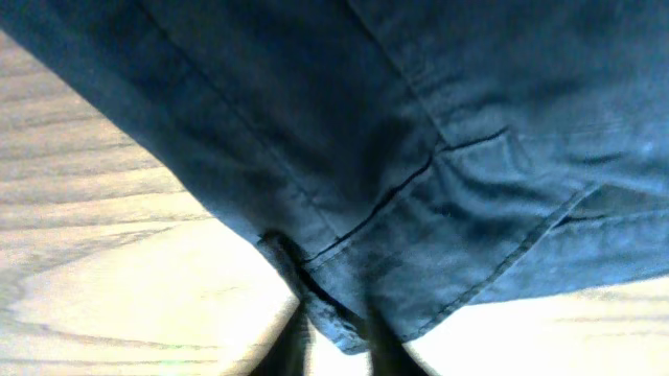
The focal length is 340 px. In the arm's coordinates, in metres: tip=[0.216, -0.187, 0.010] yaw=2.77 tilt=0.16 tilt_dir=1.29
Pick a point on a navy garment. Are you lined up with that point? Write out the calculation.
Navy garment: at (419, 141)
Where the gripper would land: (334, 290)
Error right in the image ≈ 0.020 m
Error up in the image ≈ 0.044 m
Image right, in the arm's axes = (cos(yaw), sin(yaw)) = (cos(2.77), sin(2.77)) = (-0.932, 0.363)
Image up, in the arm's axes = (-sin(yaw), cos(yaw)) = (-0.363, -0.932)
Move = error right * image right + error up * image up = 0.020 * (-0.932, 0.363) + 0.044 * (-0.363, -0.932) = (-0.035, -0.034) m
New position = tip + move = (0.216, -0.187) + (-0.035, -0.034) = (0.181, -0.221) m
Length of the move = sqrt((-0.035)^2 + (-0.034)^2) = 0.049 m
Lined up (within 0.02 m)? 0.049 >= 0.02, so no
